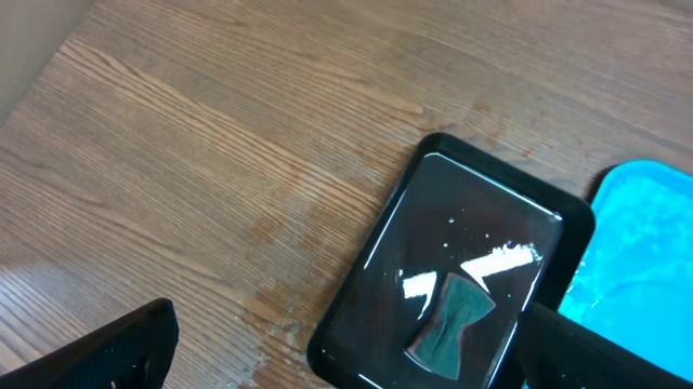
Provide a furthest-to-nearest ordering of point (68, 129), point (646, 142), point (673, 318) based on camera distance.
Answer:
point (68, 129) → point (646, 142) → point (673, 318)

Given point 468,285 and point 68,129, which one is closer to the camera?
point 468,285

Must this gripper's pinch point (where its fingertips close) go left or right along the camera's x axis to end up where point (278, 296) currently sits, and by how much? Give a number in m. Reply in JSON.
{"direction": "left", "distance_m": 0.074}

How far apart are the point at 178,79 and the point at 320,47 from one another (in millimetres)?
185

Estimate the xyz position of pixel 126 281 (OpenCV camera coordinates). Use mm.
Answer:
(-252, 98, 396)

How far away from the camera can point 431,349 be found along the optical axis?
0.358 metres

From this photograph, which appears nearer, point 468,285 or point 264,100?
point 468,285

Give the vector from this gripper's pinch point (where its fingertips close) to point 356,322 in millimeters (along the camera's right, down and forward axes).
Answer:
(9, 100, 273)

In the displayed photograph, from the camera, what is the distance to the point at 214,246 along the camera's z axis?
0.397 meters

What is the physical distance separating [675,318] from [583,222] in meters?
0.130

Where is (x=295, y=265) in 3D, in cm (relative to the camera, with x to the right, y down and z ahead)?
(-5.7, 7.8, 38.6)

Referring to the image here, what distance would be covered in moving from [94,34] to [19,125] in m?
0.150

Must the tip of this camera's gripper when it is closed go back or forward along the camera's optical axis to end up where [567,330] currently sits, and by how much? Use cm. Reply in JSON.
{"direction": "back", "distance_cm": 1.9}

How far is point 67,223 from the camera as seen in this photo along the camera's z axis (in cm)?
41.5

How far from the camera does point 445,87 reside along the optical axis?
0.418 metres

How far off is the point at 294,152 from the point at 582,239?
1.032 feet

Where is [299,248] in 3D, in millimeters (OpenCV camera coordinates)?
(-54, 60, 390)

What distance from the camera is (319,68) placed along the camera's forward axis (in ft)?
1.425

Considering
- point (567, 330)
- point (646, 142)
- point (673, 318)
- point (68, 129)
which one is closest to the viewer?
point (567, 330)

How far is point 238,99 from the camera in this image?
433 mm

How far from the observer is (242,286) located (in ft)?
1.265

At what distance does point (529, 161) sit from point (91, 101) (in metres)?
0.543

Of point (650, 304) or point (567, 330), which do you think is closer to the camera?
point (567, 330)

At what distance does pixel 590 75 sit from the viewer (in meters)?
0.409

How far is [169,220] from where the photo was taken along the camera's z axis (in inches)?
16.01

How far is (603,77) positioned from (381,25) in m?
0.271

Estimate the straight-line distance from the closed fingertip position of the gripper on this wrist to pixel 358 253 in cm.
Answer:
29.1
